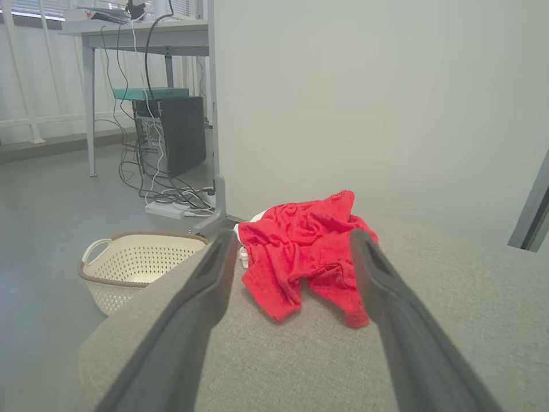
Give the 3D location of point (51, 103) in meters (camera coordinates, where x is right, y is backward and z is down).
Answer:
(-1.481, -1.970, -0.683)

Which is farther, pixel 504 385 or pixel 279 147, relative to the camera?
pixel 279 147

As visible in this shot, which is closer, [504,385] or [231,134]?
[504,385]

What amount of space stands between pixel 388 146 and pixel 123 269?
87.3cm

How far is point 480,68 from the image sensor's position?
593 mm

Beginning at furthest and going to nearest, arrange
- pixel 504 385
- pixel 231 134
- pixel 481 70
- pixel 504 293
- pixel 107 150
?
1. pixel 107 150
2. pixel 231 134
3. pixel 481 70
4. pixel 504 293
5. pixel 504 385

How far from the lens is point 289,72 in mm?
843

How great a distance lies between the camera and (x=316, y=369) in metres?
0.23

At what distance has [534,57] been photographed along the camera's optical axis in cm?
53.6

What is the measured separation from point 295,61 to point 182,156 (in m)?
1.32

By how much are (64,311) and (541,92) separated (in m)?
1.30

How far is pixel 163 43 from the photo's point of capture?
1136 mm

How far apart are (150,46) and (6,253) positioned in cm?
95.9

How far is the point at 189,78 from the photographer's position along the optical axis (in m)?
2.14

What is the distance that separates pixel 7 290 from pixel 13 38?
163.8cm

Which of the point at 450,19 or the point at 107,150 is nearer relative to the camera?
the point at 450,19

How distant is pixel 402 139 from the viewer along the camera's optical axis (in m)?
0.73

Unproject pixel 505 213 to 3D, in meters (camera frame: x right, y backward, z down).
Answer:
(0.573, -0.649, 0.018)

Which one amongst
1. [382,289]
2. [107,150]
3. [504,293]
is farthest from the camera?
[107,150]

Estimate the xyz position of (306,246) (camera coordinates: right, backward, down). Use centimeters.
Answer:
(4.1, -36.1, 5.3)

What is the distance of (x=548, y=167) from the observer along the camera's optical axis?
57.7cm

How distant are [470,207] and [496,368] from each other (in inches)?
22.99

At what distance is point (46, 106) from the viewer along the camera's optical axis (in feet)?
6.41
